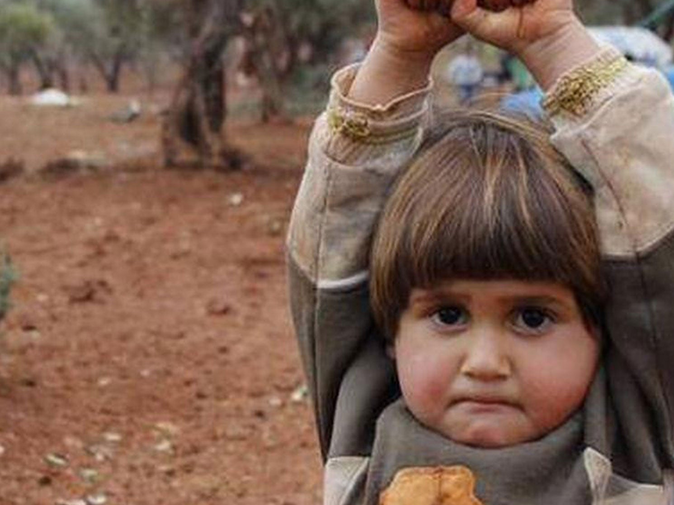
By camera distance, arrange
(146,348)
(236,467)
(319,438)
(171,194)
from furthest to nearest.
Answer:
(171,194), (146,348), (236,467), (319,438)

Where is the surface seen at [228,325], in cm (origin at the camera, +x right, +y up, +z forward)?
(-58, -39, 766)

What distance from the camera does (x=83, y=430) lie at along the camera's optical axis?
544 centimetres

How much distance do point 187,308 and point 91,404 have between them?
2265 mm

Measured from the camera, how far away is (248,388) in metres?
6.29

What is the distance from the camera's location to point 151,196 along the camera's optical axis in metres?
12.7

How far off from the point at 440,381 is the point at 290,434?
13.0 ft

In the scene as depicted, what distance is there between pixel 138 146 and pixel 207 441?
590 inches

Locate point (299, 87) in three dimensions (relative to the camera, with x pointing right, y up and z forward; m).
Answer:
(-0.82, 3.65, 31.67)

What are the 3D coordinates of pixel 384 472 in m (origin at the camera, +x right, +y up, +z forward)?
(0.06, -0.26, 1.68)

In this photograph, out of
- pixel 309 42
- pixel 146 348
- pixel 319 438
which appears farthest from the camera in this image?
pixel 309 42

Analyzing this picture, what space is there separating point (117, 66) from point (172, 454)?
49652 millimetres

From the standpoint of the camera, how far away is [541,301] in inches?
63.1

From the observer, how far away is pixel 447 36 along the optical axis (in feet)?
5.41

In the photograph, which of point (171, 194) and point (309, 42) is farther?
point (309, 42)

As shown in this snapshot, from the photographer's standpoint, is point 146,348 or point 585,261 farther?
point 146,348

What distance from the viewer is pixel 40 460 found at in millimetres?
4970

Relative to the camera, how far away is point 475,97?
1878mm

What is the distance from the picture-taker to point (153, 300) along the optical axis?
27.2 ft

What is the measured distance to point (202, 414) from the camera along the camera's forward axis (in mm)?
5848

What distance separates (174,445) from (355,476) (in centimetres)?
374

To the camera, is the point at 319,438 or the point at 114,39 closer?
the point at 319,438

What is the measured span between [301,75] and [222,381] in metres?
25.9
